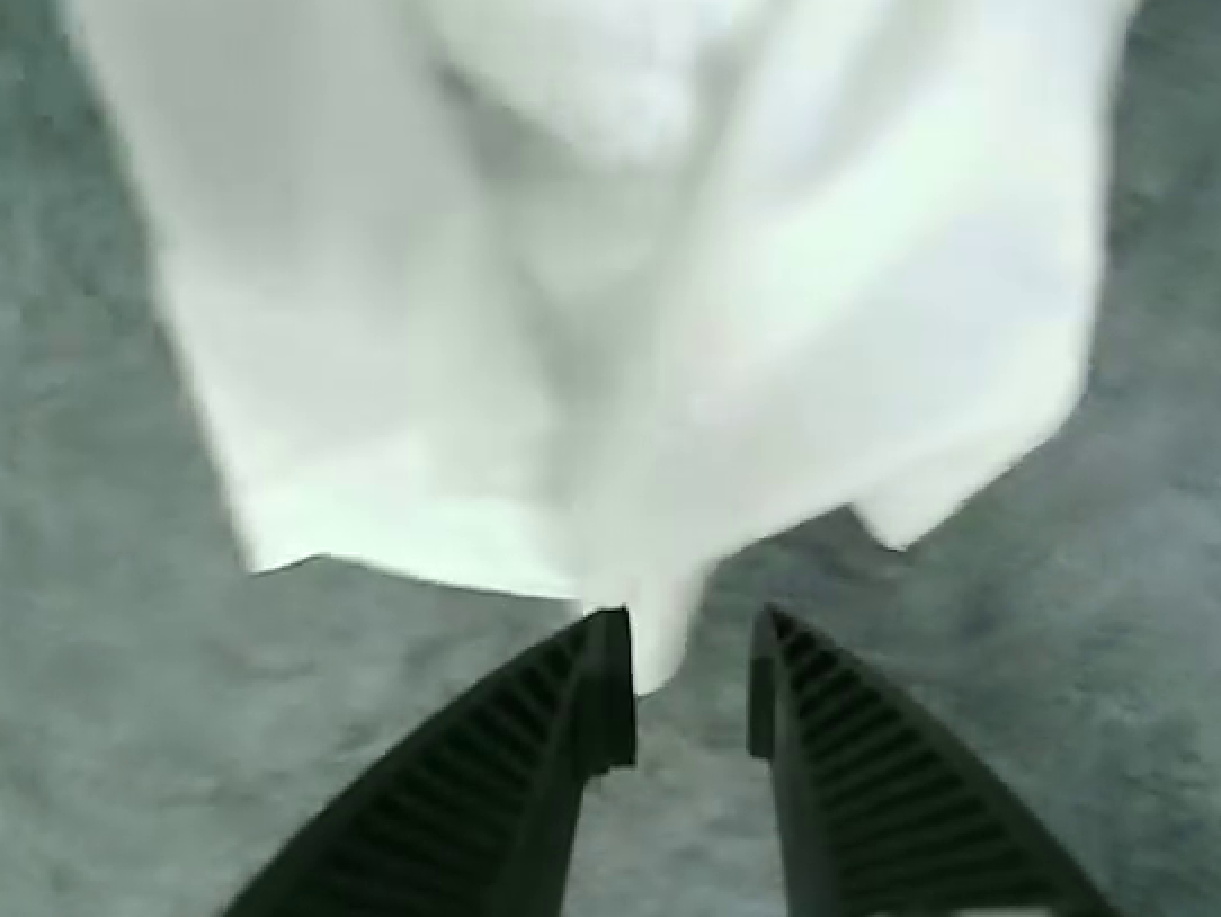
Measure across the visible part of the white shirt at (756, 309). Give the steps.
Actual size ≈ 17.7 cm
Edges: (161, 309), (1095, 309)
Size in pixels = 1095 − 161 = 934 px
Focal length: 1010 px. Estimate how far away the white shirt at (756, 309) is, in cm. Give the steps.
Distance from the camera = focal length × actual size / size in pixels = 1010 × 17.7 / 934 = 19.1 cm
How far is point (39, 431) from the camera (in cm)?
20.8
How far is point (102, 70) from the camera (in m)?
0.183
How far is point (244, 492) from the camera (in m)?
0.208
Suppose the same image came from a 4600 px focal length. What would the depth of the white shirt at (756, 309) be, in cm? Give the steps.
Distance from the camera = focal length × actual size / size in pixels = 4600 × 17.7 / 934 = 87.2 cm
